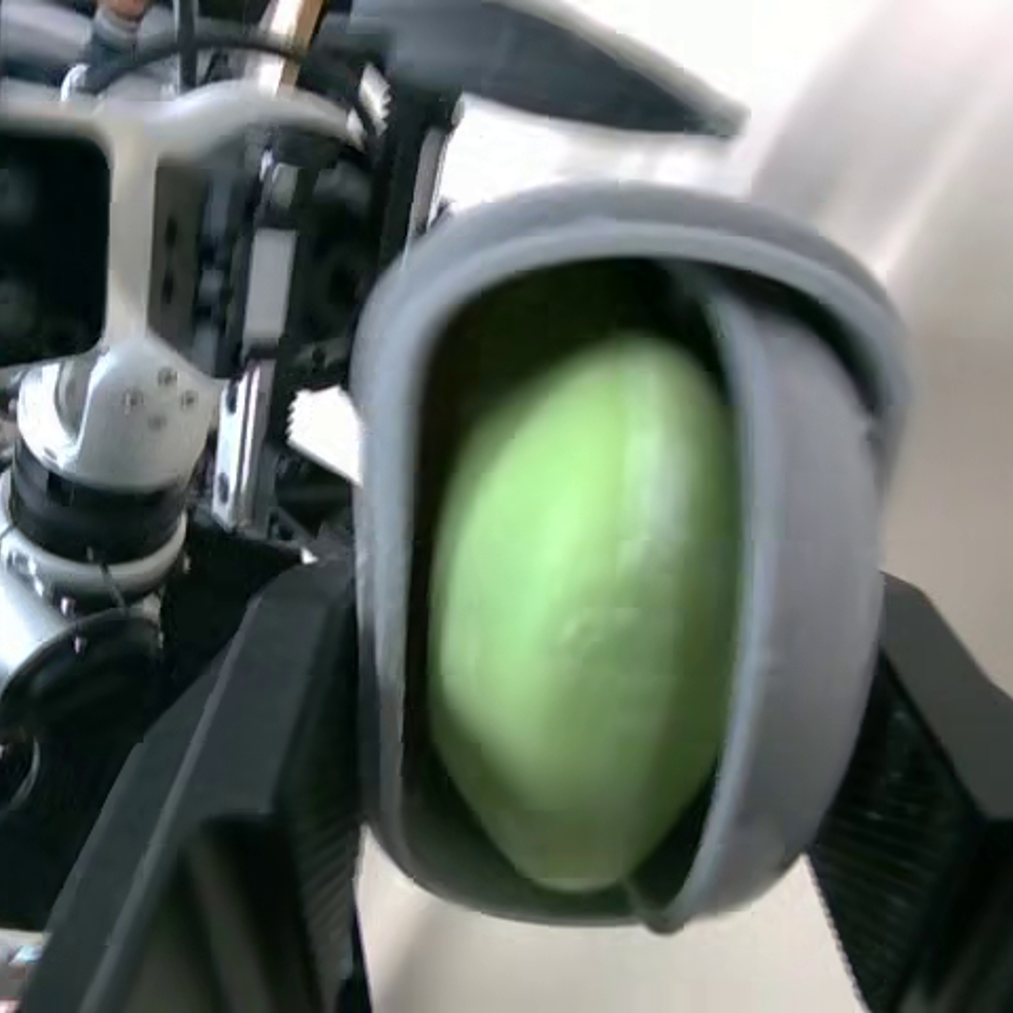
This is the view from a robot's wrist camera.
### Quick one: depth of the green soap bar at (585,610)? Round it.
It's about 6 cm away.

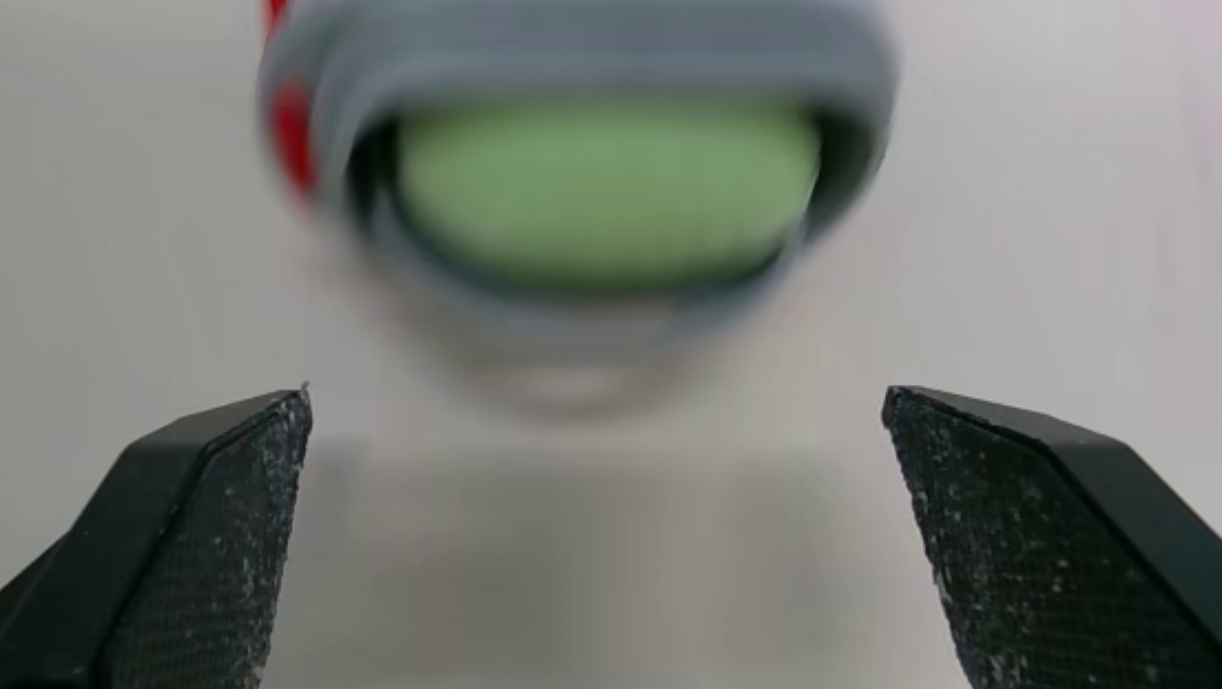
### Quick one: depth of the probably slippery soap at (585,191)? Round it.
It's about 9 cm away.

